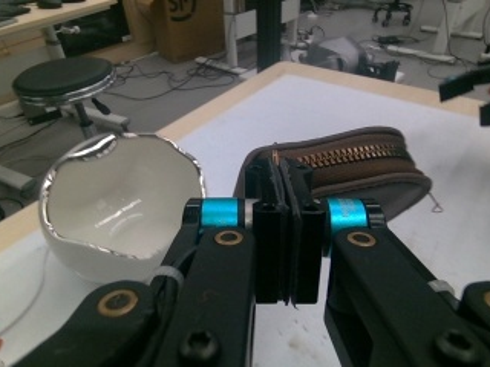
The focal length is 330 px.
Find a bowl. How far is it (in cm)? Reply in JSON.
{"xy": [123, 202], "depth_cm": 33.1}
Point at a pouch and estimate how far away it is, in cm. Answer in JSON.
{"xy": [349, 173], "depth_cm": 16.0}
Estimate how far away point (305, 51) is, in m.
2.598
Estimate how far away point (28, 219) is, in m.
0.398
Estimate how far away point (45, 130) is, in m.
1.858
